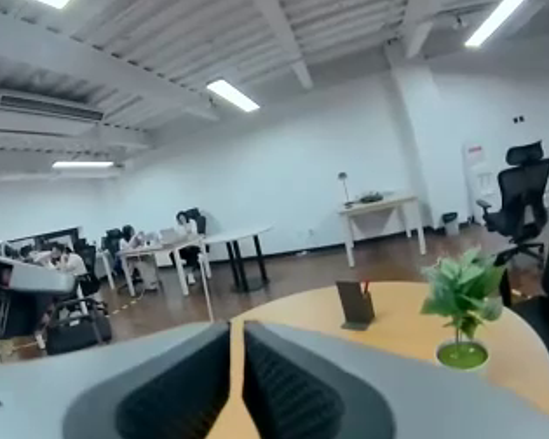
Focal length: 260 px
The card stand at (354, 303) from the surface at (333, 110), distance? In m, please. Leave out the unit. 3.82
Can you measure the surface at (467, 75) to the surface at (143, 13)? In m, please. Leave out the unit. 4.64
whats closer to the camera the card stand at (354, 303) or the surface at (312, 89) card stand at (354, 303)
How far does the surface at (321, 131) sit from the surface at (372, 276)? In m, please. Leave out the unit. 2.35
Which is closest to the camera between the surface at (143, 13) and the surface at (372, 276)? surface at (143, 13)
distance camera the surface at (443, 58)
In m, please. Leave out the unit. 3.46
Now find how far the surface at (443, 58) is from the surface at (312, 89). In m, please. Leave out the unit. 2.23
